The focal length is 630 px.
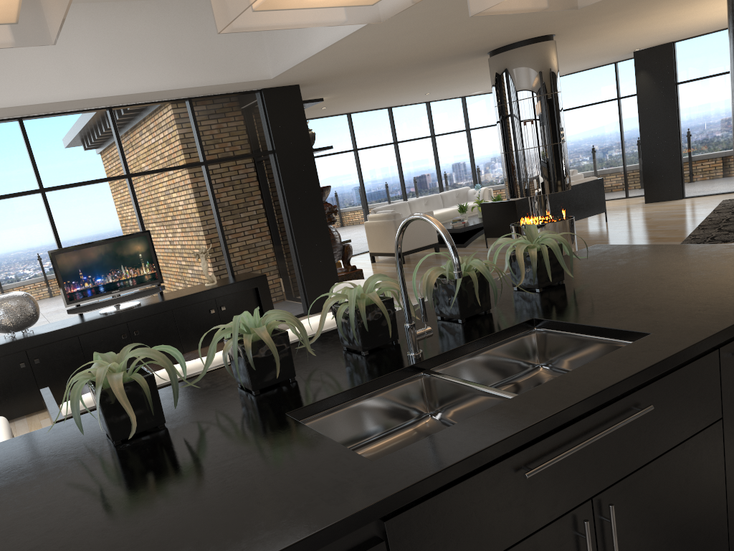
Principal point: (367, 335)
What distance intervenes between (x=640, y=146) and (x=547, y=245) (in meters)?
12.2

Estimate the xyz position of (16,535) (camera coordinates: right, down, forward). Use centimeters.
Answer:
(-68, 39, 123)

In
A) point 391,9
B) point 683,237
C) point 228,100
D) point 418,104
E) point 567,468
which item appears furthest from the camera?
point 418,104

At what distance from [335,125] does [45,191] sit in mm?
7054

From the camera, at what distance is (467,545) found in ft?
4.00

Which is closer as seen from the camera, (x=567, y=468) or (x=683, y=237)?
(x=567, y=468)

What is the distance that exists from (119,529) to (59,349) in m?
5.42

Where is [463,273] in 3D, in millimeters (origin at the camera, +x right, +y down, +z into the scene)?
(327, -212, 2147)

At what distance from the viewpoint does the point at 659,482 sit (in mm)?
1525

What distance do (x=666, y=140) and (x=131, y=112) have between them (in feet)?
30.8

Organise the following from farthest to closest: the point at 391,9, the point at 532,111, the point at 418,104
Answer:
the point at 418,104, the point at 532,111, the point at 391,9

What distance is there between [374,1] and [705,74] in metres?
11.4

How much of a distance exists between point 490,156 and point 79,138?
32.9ft

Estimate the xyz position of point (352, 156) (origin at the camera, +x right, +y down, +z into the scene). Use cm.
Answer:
(-29, -359, 1261)

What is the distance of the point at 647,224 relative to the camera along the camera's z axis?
9.80 m

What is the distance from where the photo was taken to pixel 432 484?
1155mm

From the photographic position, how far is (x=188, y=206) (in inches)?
282

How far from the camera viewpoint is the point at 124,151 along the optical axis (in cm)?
674

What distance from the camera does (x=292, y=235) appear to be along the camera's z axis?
7802mm

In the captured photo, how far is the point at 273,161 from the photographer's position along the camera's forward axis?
24.9ft

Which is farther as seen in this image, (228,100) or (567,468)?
(228,100)

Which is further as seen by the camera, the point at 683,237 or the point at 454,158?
the point at 454,158

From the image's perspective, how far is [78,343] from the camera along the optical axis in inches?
240
